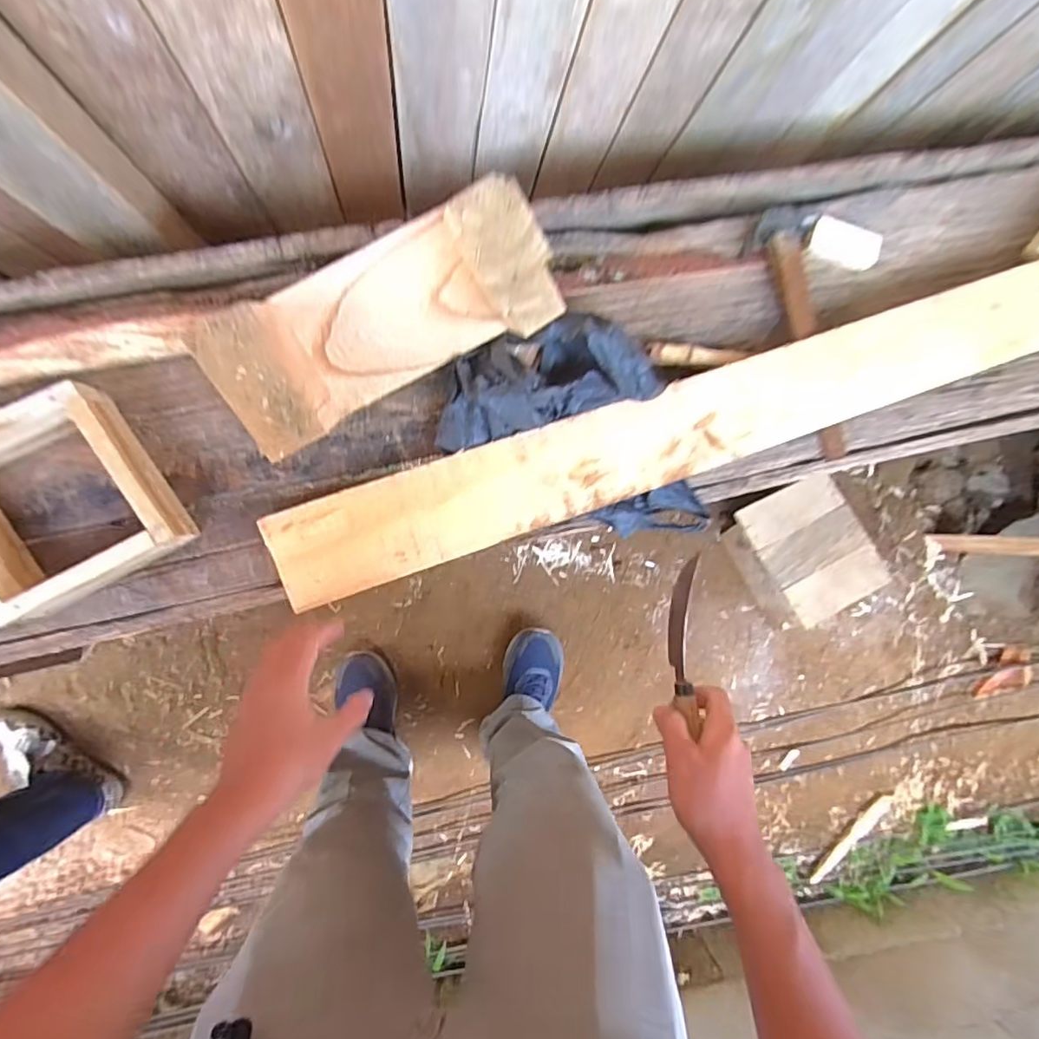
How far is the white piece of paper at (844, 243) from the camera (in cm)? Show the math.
Endpoints: (809, 233), (879, 258)
True size: about 8.6 cm
Size in pixels = sqrt((879 - 809)^2 + (258 - 233)^2) = 74 px
Focal length: about 590 px
Distance = focal length * true size / size in pixels = 590 * 8.6 / 74 = 68.6 cm
